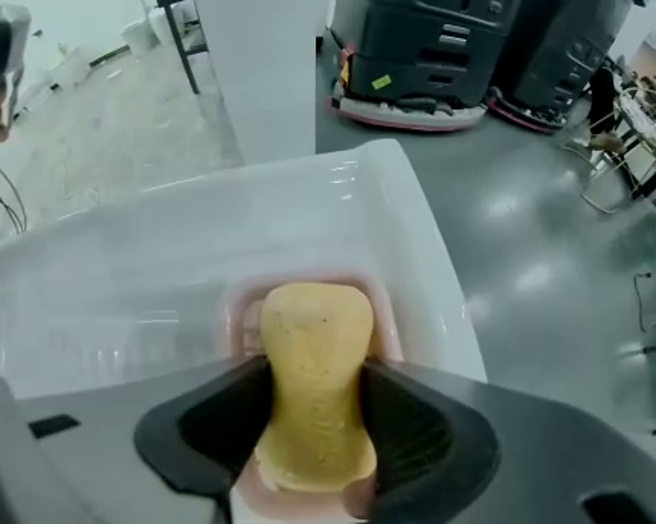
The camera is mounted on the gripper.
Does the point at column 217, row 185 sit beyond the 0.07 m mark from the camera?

Yes.

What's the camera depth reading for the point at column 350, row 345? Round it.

Roughly 0.09 m.

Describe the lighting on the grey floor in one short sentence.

The grey floor shows bright, blurry reflections of overhead light.

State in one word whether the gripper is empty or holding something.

Holding

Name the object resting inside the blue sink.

The sink is white; it's a yellow bar, likely soap.

